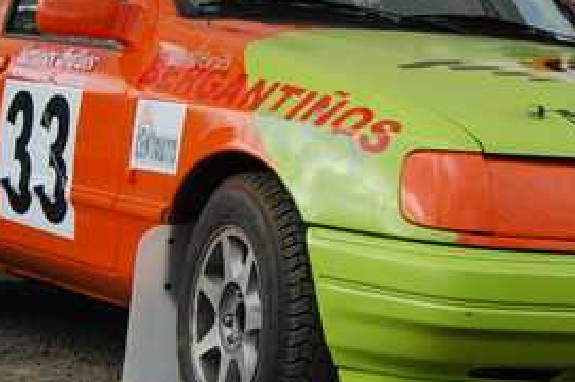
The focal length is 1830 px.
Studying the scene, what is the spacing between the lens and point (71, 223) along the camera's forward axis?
5138 mm

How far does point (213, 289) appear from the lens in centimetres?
448

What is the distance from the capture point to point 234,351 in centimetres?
438

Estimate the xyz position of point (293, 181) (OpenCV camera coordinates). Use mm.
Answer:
(15, -22, 4162)

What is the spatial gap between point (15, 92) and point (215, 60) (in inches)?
41.1

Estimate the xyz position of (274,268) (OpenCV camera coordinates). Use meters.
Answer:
(-0.03, 0.17, 4.15)

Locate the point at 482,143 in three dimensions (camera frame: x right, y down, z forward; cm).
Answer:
(42, -10, 391)

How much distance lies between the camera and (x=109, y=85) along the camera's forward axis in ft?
16.5

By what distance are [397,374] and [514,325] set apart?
0.30m

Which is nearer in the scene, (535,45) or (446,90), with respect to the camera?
(446,90)

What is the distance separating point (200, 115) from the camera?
457cm

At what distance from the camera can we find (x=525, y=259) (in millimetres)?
3839

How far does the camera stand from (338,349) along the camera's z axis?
4.01m

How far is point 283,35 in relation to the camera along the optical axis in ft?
15.4

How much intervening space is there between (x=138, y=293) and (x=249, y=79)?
624 mm

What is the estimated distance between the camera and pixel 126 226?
4.87 metres

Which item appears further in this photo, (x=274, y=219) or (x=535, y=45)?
(x=535, y=45)

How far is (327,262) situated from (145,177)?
94 cm

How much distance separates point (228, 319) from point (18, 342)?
6.04 feet

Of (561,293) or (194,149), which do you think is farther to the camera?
(194,149)

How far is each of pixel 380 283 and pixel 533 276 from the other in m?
0.32
